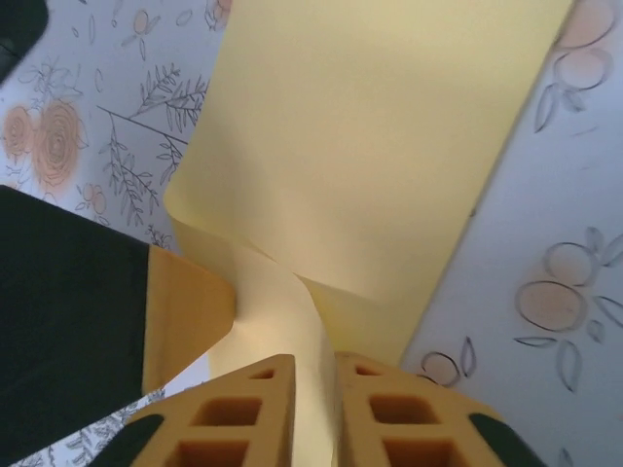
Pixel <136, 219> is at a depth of sixteen centimetres.
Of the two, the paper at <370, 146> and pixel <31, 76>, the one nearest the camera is the paper at <370, 146>.
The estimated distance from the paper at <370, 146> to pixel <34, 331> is nine centimetres.
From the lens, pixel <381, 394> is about seven centimetres away.
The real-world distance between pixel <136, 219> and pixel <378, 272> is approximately ten centimetres.
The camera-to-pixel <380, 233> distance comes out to ten centimetres.
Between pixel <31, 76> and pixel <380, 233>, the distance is twenty-one centimetres.
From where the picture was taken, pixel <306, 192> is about twelve centimetres away.
